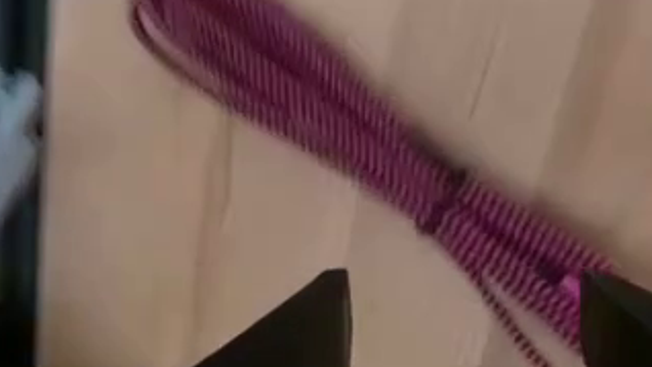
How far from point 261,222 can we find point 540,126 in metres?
0.089

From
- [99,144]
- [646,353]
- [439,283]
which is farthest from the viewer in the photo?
[99,144]

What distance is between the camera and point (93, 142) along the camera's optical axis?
0.221 metres

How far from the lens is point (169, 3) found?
0.186m

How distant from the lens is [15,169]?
220mm

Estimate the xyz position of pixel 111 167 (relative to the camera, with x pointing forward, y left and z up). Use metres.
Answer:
(0.221, 0.067, 0.005)

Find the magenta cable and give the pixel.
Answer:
(304, 91)

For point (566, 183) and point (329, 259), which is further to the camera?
point (329, 259)

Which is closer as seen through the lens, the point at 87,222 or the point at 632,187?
the point at 632,187

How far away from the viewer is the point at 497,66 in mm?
166

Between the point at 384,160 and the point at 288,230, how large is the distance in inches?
1.78

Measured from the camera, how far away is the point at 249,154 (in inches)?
7.90

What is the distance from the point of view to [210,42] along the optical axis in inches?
7.21

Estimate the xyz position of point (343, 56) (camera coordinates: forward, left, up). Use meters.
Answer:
(0.180, -0.005, 0.034)

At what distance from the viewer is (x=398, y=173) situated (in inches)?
6.76

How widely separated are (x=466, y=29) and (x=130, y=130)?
10.9 centimetres

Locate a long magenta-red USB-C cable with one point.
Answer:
(357,138)

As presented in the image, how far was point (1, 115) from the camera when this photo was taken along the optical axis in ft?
0.719

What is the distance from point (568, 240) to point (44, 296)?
0.598ft
